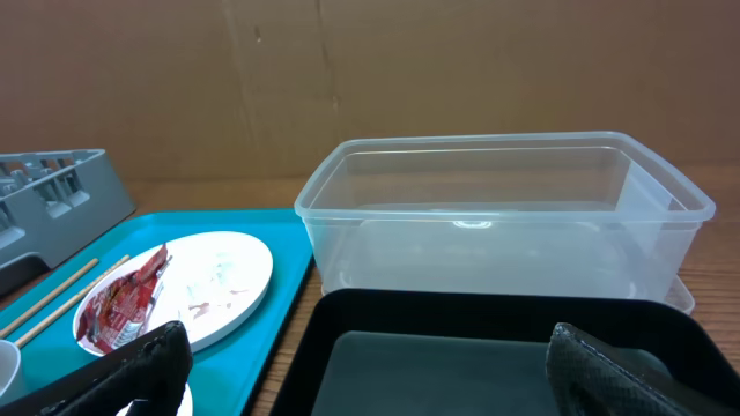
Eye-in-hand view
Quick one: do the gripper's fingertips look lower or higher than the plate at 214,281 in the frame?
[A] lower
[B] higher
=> [A]
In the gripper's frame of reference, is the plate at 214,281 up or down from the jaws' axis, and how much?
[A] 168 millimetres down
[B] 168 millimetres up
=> [A]
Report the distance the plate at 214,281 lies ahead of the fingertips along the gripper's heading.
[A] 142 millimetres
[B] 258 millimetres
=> [B]
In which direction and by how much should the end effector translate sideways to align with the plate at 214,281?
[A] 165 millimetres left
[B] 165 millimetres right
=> [A]
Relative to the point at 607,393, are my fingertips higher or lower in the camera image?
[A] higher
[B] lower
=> [A]
